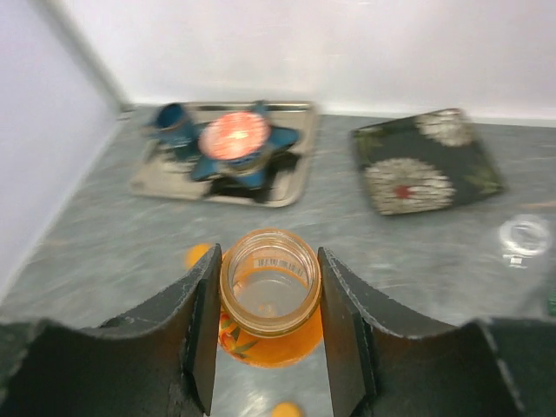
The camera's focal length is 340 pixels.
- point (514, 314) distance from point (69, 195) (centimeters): 81
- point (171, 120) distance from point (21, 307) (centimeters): 44
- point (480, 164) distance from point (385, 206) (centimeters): 17
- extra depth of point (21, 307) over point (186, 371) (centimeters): 50
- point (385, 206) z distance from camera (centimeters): 52
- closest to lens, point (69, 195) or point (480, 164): point (480, 164)
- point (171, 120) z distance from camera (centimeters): 71
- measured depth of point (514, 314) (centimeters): 42
